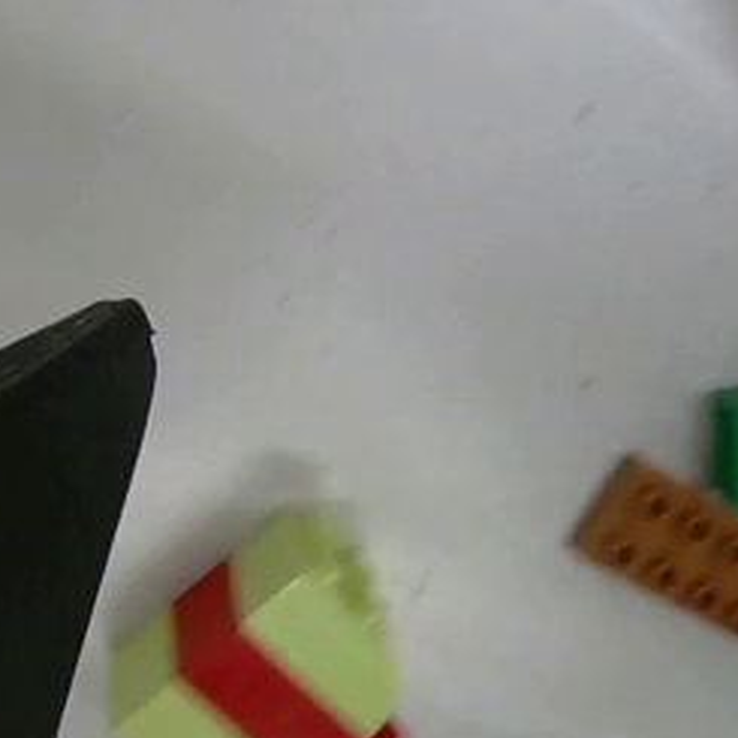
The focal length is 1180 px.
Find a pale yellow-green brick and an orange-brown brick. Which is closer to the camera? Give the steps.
Pale yellow-green brick: pixel (305, 588), depth ≈ 27.2 cm
Orange-brown brick: pixel (655, 528), depth ≈ 32.6 cm
Comparison: 27.2 < 32.6
Closer: pale yellow-green brick
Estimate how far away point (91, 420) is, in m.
0.134
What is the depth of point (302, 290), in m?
0.288
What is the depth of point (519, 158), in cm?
29.9
